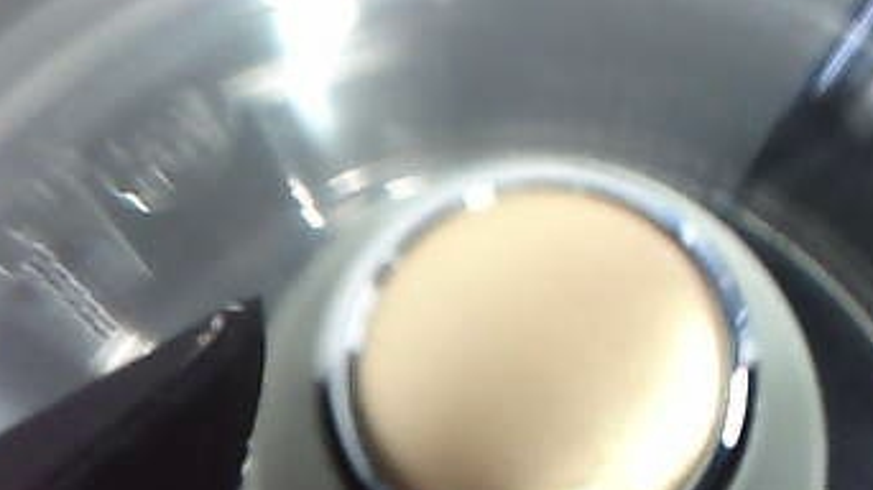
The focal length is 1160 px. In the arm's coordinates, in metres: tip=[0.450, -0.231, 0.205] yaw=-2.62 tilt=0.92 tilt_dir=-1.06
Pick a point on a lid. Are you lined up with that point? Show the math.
Lid: at (218, 95)
Going straight down, the gripper lands at: (602, 332)
Error right in the image ≈ -0.071 m
Error up in the image ≈ 0.069 m
Image right, in the arm's axes = (cos(yaw), sin(yaw)) = (cos(-2.62), sin(-2.62)) = (-0.867, -0.498)
Image up, in the arm's axes = (-sin(yaw), cos(yaw)) = (0.498, -0.867)
Move = error right · image right + error up · image up = -0.071 · (-0.867, -0.498) + 0.069 · (0.498, -0.867) = (0.096, -0.024) m
Target = tip + move = (0.450, -0.231) + (0.096, -0.024) = (0.546, -0.255) m
Distance to move = √(0.096² + (-0.024)²) = 0.099 m
Lined up (within 0.02 m)? 0.099 ≥ 0.02, so no
